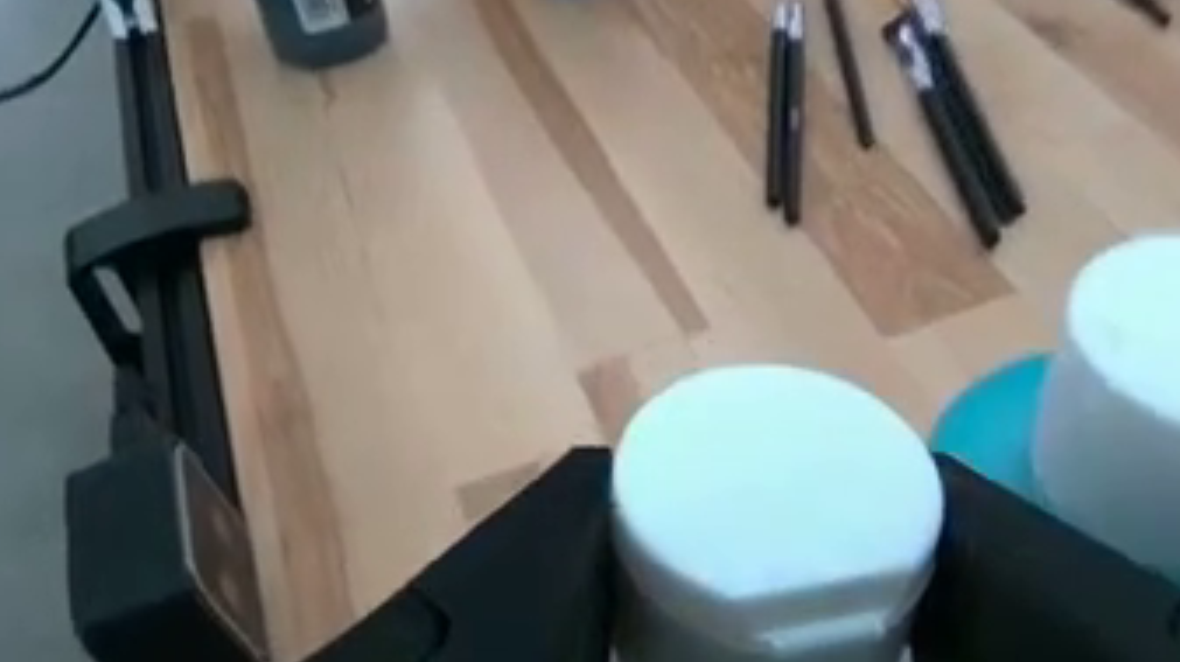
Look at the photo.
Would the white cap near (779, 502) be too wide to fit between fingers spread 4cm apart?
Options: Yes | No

No

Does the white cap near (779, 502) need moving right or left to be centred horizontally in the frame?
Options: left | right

left

